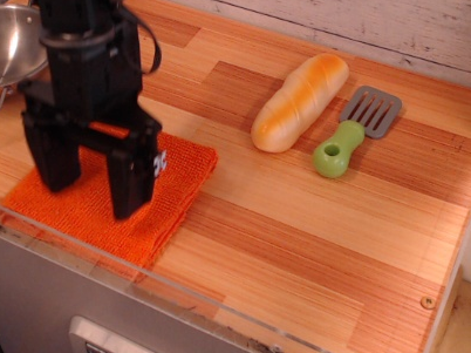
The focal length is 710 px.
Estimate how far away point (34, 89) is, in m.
0.415
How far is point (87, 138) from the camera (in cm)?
40.8
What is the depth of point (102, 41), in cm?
36.9
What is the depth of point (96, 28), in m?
0.370
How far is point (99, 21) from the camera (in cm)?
37.2
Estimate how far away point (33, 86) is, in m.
0.419
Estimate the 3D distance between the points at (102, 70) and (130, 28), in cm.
3.0
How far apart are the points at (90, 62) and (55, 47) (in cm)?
2.1
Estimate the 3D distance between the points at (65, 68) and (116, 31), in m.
0.034
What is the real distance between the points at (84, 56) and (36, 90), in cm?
5.8
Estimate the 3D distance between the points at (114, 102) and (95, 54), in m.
0.034
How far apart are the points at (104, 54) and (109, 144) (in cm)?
5.1
